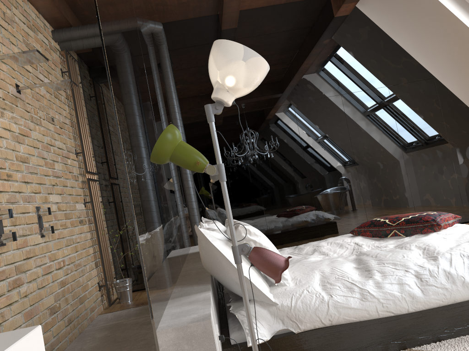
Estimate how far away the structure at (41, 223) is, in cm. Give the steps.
Opposite edges: (39, 206), (44, 237)
True size ≈ 24.8 cm
Apparent size = √((44 - 39)² + (237 - 206)²) = 31 px
Focal length ≈ 410 px
Distance from the camera = focal length × true size / apparent size = 410 × 24.8 / 31 = 328.0 cm
